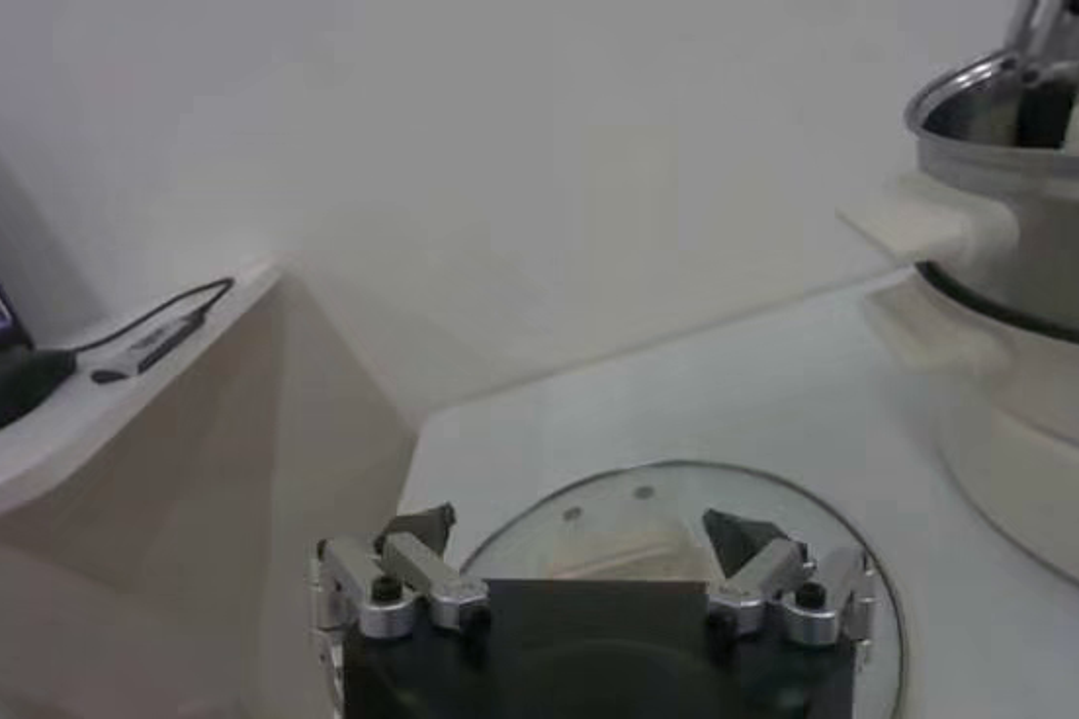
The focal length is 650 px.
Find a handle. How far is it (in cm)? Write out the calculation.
Pixel: (925, 221)
Opposite edges: (843, 218), (1015, 218)
Span in pixels = 1015 - 843 = 172 px
Physical span ~ 7.2 cm
Depth = focal length * physical span / span in pixels = 650 * 7.2 / 172 = 27.2 cm
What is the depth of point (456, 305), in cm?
65.8
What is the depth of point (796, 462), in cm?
45.7
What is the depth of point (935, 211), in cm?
27.3
